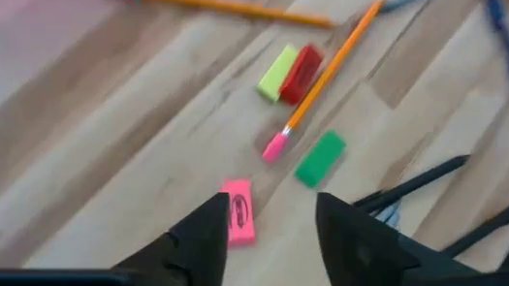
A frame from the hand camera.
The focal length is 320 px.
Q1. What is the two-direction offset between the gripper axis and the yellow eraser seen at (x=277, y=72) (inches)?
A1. The in-plane displacement from the gripper axis to the yellow eraser seen at (x=277, y=72) amounts to 0.5 in to the right and 1.2 in up.

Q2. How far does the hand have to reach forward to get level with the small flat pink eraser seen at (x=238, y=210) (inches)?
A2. Close to 4.5 in.

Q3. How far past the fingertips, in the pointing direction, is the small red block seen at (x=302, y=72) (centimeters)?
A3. Something like 16.8 cm.

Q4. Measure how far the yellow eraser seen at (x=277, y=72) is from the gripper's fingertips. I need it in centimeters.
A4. Something like 17.5 cm.

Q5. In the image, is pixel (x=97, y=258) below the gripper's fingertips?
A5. Yes.

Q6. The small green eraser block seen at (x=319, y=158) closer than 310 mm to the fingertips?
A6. Yes

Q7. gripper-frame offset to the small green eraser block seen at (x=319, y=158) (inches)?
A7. Move the gripper 1.9 in to the right, 1.5 in down and 5.8 in forward.

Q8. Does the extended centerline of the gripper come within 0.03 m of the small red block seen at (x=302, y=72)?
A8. No

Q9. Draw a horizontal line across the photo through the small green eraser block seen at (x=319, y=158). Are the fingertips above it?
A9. No.

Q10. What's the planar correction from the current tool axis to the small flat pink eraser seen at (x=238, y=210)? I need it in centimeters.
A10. The in-plane displacement from the gripper axis to the small flat pink eraser seen at (x=238, y=210) amounts to 1.9 cm to the left and 6.8 cm down.

